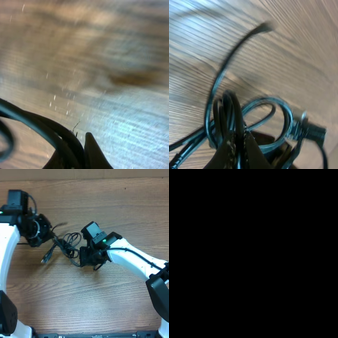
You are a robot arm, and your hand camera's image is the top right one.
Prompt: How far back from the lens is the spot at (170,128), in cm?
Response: 24.8 cm

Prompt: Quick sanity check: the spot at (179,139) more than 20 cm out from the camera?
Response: yes

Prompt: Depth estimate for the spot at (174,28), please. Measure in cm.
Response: 18.9 cm

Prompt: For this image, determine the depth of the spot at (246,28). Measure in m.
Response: 0.250 m

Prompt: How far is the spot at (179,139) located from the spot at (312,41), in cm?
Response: 34.9 cm

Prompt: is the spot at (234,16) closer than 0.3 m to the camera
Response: yes

